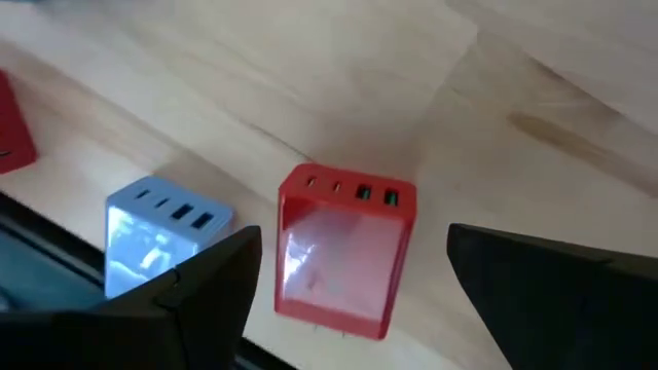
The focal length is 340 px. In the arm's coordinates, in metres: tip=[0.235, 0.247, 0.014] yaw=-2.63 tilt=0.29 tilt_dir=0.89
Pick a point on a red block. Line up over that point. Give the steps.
Red block: at (344, 261)
Spot straight below the gripper: (360, 241)
Error right in the picture ≈ -0.005 m
Error up in the picture ≈ -0.009 m
Picture right, in the arm's axes = (cos(yaw), sin(yaw)) = (cos(-2.63), sin(-2.63)) = (-0.872, -0.490)
Picture up, in the arm's axes = (-sin(yaw), cos(yaw)) = (0.490, -0.872)
Move = error right · picture right + error up · picture up = -0.005 · (-0.872, -0.490) + (-0.009) · (0.490, -0.872) = (0.000, 0.010) m
New position = tip + move = (0.235, 0.247) + (0.000, 0.010) = (0.235, 0.257) m
Length of the move = √(0.000² + 0.010²) = 0.010 m
Lined up already (within 0.02 m)? 0.010 < 0.02, so yes
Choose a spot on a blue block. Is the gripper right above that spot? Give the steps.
Blue block: at (166, 235)
Spot straight below the gripper: (360, 241)
Error right in the picture ≈ -0.076 m
Error up in the picture ≈ -0.011 m
Picture right, in the arm's axes = (cos(yaw), sin(yaw)) = (cos(-2.63), sin(-2.63)) = (-0.872, -0.490)
Picture up, in the arm's axes = (-sin(yaw), cos(yaw)) = (0.490, -0.872)
Move = error right · picture right + error up · picture up = -0.076 · (-0.872, -0.490) + (-0.011) · (0.490, -0.872) = (0.061, 0.047) m
New position = tip + move = (0.235, 0.247) + (0.061, 0.047) = (0.296, 0.294) m
Length of the move = √(0.061² + 0.047²) = 0.077 m
Lined up (within 0.02 m)? 0.077 ≥ 0.02, so no
